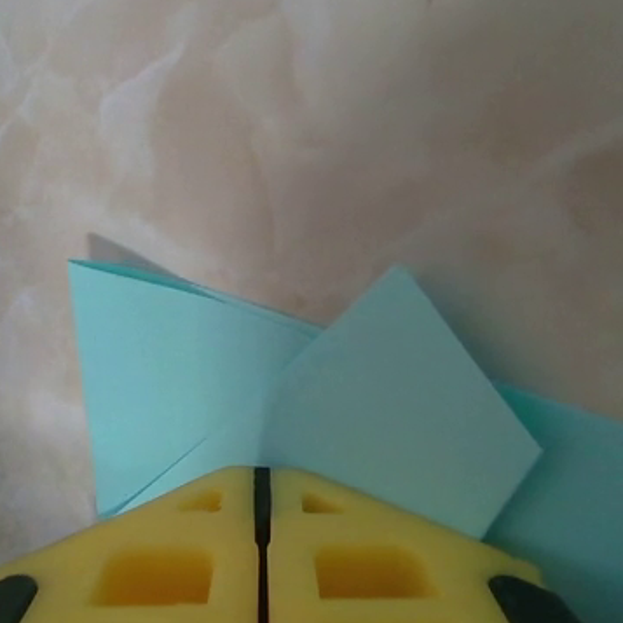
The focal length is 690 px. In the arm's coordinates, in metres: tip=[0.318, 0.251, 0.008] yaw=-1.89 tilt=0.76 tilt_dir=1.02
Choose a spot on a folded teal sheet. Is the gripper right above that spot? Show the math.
Folded teal sheet: at (395, 402)
Going straight down, the gripper lands at: (276, 496)
Error right in the image ≈ 0.017 m
Error up in the image ≈ 0.021 m
Image right, in the arm's axes = (cos(yaw), sin(yaw)) = (cos(-1.89), sin(-1.89)) = (-0.314, -0.949)
Image up, in the arm's axes = (-sin(yaw), cos(yaw)) = (0.949, -0.314)
Move = error right × image right + error up × image up = 0.017 × (-0.314, -0.949) + 0.021 × (0.949, -0.314) = (0.015, -0.023) m
Goal = tip + move = (0.318, 0.251) + (0.015, -0.023) = (0.333, 0.228) m
Distance to move = √(0.015² + (-0.023)²) = 0.027 m
Lined up (within 0.02 m)? 0.027 ≥ 0.02, so no
